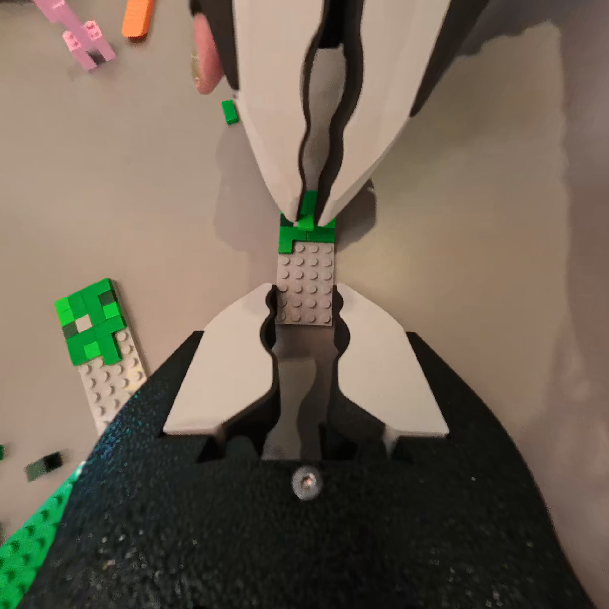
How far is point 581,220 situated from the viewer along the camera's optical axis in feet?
0.489

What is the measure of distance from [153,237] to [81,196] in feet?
0.194

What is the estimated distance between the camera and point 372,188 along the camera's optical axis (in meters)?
0.159

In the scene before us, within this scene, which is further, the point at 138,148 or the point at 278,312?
the point at 138,148

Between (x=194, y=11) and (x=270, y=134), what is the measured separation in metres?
0.044

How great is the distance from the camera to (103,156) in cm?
17.2

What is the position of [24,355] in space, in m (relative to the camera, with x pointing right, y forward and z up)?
(-0.161, 0.147, -0.029)

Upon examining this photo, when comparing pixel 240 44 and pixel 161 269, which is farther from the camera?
pixel 161 269

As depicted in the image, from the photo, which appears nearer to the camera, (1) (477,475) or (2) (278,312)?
(1) (477,475)

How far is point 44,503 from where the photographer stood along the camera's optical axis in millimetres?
131

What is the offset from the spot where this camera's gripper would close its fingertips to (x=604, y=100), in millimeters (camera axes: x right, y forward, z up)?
(192, 20, 121)

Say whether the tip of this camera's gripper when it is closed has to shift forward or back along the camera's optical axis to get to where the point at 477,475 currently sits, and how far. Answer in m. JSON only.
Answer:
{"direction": "back", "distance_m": 0.090}

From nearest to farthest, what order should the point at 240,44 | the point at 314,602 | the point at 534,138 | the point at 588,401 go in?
the point at 314,602
the point at 240,44
the point at 588,401
the point at 534,138

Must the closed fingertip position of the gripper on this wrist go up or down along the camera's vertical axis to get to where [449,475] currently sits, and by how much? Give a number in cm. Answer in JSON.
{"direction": "down", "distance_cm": 4.5}

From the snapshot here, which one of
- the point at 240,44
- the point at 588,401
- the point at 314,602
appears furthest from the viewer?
the point at 588,401

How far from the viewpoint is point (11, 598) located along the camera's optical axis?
11.5cm

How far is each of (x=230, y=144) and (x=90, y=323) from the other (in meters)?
0.139

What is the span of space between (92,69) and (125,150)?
0.252 feet

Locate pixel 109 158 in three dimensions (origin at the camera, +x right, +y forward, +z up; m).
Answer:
(-0.131, 0.171, 0.098)

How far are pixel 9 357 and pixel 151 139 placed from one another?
0.159m

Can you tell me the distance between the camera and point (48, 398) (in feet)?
0.464

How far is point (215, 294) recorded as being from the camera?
0.150m

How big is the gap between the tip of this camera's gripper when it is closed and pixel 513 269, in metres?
0.120

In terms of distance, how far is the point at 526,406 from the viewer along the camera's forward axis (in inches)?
5.17

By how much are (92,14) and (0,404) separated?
11.22 inches

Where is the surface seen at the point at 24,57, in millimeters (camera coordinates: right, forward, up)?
(-210, 192, 185)

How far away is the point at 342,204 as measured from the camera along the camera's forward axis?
121 millimetres
